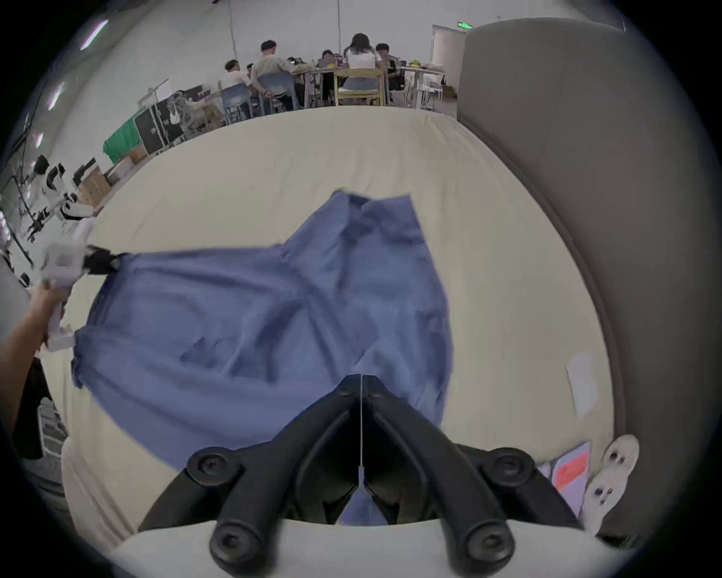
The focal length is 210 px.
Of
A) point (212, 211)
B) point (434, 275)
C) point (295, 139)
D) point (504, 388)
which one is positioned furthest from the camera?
point (295, 139)

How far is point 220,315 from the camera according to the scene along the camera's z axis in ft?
0.771

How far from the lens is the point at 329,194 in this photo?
33.2 centimetres

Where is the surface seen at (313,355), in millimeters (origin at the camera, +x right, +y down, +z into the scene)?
(-49, 69, 213)

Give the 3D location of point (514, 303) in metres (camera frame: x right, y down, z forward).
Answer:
(0.196, 0.017, 0.227)

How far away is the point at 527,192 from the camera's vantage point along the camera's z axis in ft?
1.223

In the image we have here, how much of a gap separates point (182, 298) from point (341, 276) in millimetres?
238

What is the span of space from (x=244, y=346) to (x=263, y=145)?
59.1 centimetres

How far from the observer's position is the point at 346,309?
0.240 metres

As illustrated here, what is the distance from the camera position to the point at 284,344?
22.1cm

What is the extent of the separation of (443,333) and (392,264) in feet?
0.358

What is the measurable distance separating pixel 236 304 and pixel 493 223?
0.405m

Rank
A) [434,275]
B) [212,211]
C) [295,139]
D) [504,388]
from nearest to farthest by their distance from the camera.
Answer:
[504,388], [434,275], [212,211], [295,139]

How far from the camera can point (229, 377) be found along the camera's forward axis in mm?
197

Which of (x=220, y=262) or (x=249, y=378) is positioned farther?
(x=220, y=262)

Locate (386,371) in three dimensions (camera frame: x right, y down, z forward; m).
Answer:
(0.026, 0.082, 0.205)

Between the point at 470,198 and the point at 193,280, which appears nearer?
the point at 193,280

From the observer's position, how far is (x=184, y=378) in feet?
0.623

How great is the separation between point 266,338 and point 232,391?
0.073 meters

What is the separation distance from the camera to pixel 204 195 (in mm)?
367

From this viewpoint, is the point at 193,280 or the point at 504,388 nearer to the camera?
the point at 504,388

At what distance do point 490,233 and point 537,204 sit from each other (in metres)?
0.229

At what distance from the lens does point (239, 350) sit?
205mm
